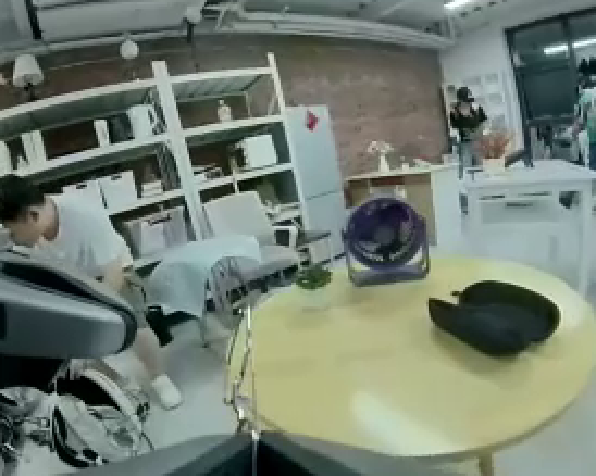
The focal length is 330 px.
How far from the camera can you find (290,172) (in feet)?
9.711

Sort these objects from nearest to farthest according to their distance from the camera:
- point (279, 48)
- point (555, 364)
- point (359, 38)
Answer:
point (555, 364) → point (279, 48) → point (359, 38)

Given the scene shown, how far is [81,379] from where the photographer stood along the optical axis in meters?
1.074

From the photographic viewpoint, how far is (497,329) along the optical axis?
0.377 metres

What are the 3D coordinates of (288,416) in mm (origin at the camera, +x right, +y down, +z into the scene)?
(-8, 204, 343)

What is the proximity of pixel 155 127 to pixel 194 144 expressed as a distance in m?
0.533

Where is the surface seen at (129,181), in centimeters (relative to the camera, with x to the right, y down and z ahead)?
(-119.8, -42.7, 216.4)

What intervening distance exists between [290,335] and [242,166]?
245.7cm

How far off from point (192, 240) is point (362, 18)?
3645 millimetres

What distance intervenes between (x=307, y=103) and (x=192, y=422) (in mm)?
3465

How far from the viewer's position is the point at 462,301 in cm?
49.9

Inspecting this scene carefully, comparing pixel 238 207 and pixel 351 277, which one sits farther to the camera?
pixel 238 207

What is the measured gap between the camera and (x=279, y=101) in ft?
9.030

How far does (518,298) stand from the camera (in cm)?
44.4

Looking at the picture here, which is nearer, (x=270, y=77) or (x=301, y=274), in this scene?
(x=301, y=274)

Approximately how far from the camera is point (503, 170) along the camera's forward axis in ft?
4.787

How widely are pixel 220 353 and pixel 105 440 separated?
0.972 m

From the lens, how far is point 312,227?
3077 millimetres

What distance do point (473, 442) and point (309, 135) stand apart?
297.3 centimetres

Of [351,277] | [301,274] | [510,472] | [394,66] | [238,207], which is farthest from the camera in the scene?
[394,66]

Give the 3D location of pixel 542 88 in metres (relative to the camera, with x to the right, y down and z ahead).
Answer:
(3.629, -2.247, 4.178)

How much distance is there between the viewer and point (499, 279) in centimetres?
57.9
